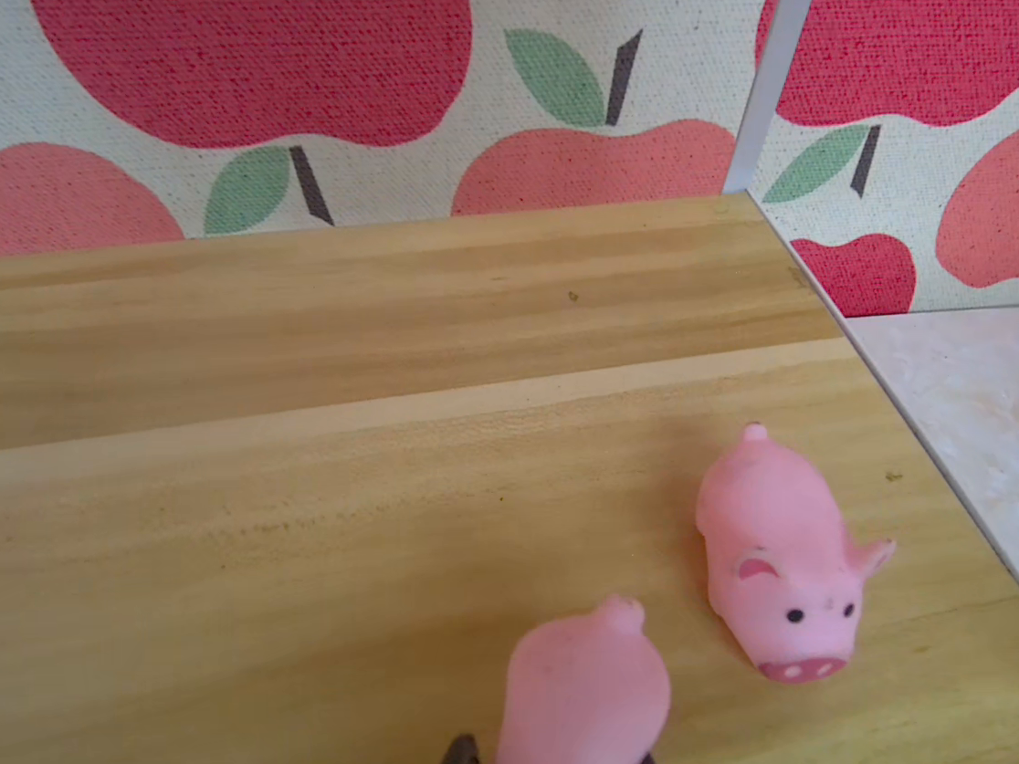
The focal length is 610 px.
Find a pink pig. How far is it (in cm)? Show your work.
Pixel: (789, 570)
Endpoints: (725, 620), (835, 504)
Size in pixels = √((835 − 725)² + (620 − 504)²) = 160 px
Physical size ≈ 3.2 cm
Depth = focal length × physical size ÷ size in pixels = 610 × 3.2 ÷ 160 = 12.2 cm
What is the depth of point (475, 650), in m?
0.132
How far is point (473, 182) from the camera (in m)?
0.352
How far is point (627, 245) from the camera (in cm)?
21.9
